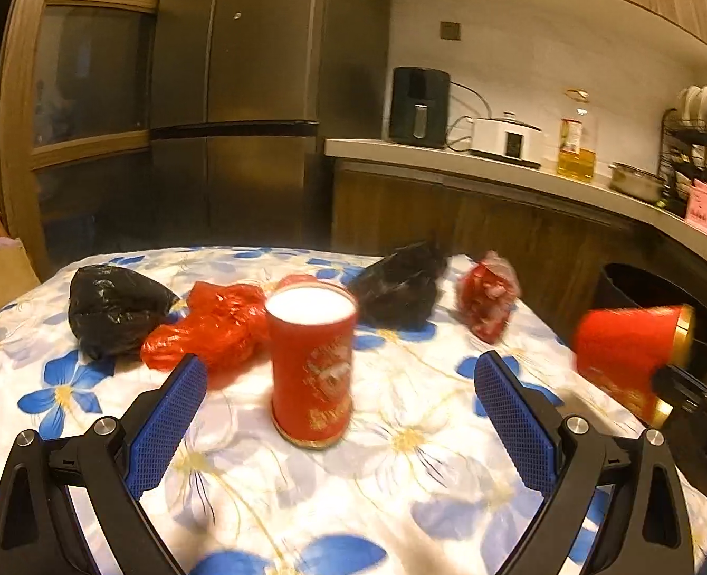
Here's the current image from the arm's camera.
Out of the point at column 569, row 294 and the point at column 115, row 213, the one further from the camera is the point at column 115, row 213.
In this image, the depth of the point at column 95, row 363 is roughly 20 cm.
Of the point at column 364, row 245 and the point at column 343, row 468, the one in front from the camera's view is the point at column 343, row 468.
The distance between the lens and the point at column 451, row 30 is 102 cm.
